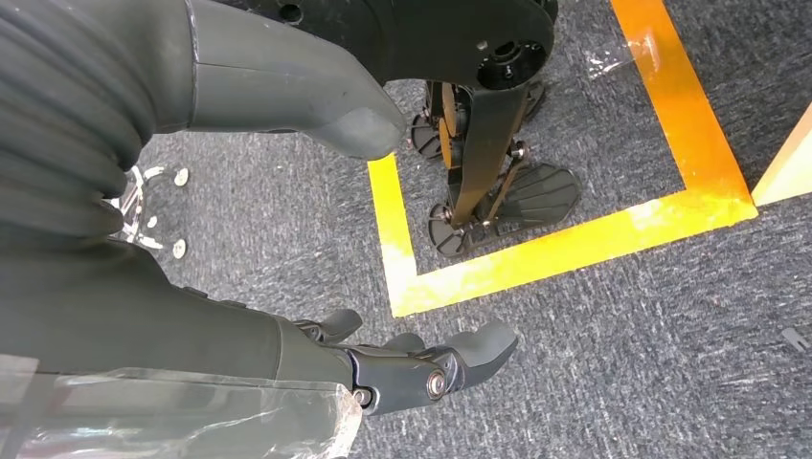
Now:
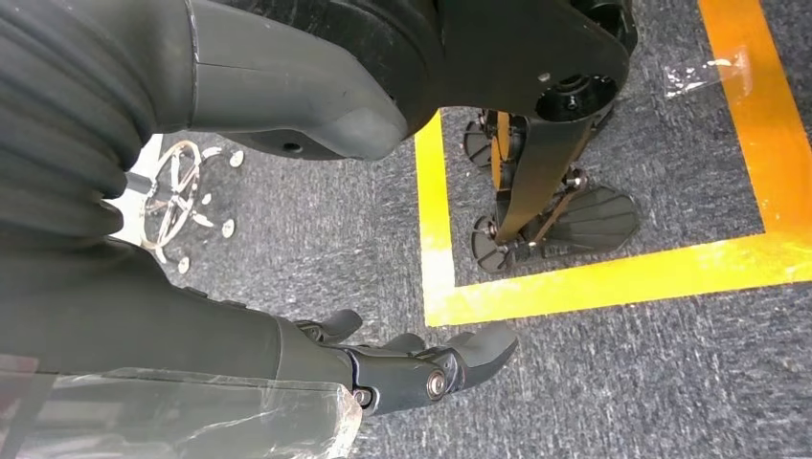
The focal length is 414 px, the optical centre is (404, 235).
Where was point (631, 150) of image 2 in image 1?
[565, 129]
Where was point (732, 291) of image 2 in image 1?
[665, 244]
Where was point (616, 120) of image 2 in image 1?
[549, 103]
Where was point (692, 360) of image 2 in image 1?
[639, 311]
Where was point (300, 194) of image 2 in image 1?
[252, 205]
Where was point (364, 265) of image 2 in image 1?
[325, 267]
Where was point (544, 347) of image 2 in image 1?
[508, 320]
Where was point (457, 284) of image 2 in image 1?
[419, 273]
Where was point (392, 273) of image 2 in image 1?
[354, 270]
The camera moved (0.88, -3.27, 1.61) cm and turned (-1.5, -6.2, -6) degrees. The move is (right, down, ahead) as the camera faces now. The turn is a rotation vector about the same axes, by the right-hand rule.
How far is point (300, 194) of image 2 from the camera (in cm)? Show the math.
Match in image 1: (252, 205)
Lens distortion: small
Without the rotation = (252, 205) rotated by (1.5, 6.2, 6) degrees = (305, 182)
Shift in y = 182 - 194 = -12 px
Pixels from centre = 182 - 235 = -53 px
Depth = (focal length · move down - pixels from centre · move ahead) / shift = (414 · (-3.27) - (-53) · 1.61) / (-12) = (-1353.78 - (-85.33)) / (-12) = -1268.45 / (-12) = 105.7 cm
